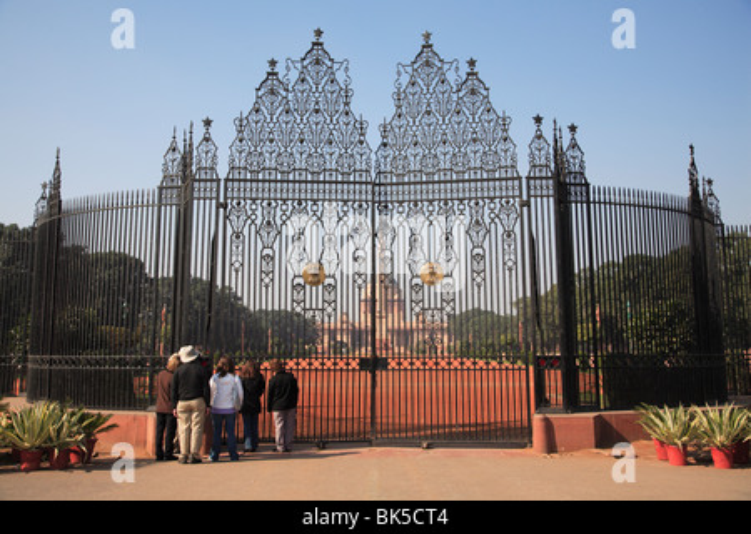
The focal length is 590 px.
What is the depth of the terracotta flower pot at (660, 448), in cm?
859.4
